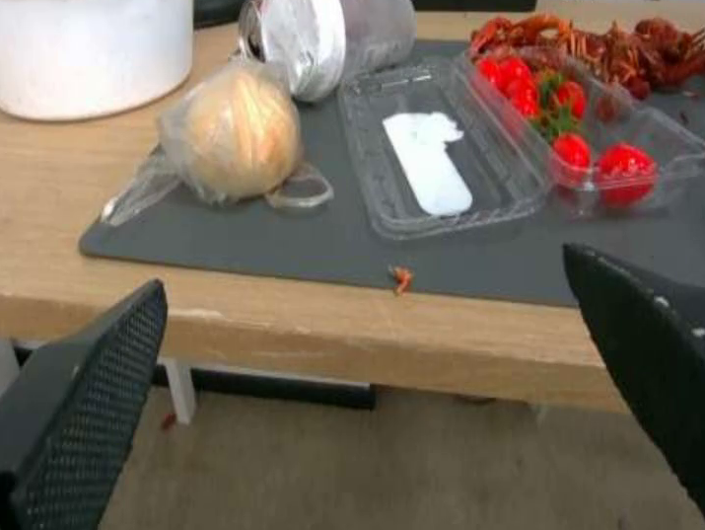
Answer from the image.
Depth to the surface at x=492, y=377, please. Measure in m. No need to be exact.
0.24
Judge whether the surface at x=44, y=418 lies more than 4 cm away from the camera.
yes
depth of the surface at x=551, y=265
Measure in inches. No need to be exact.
11
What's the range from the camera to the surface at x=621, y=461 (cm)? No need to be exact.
119
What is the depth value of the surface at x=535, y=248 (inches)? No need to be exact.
12
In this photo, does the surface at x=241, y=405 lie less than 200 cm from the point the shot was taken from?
yes
